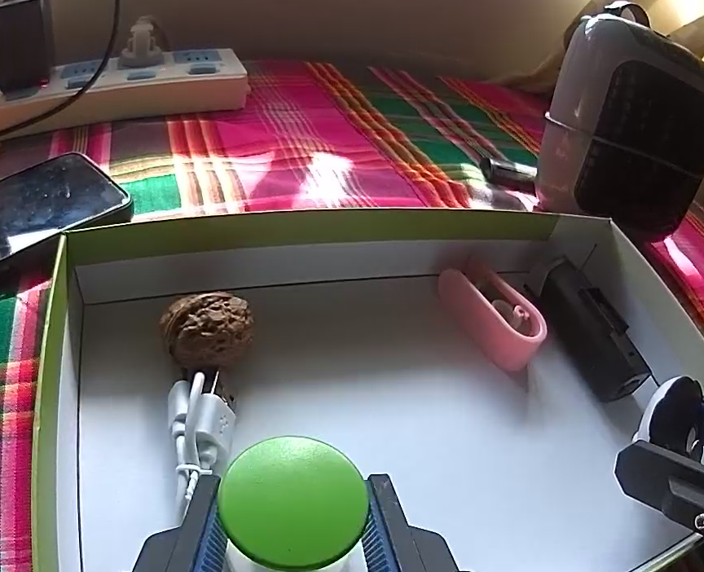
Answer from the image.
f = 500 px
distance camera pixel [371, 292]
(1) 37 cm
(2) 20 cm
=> 2
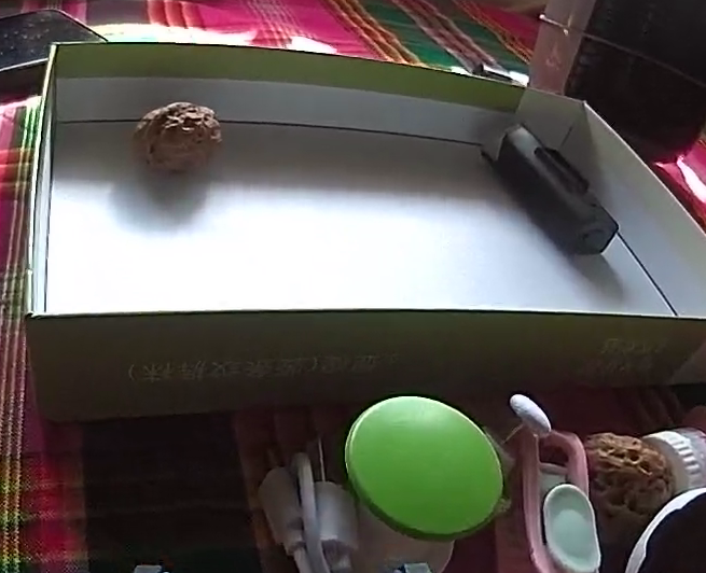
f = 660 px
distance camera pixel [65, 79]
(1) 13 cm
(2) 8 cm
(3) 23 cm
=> 3
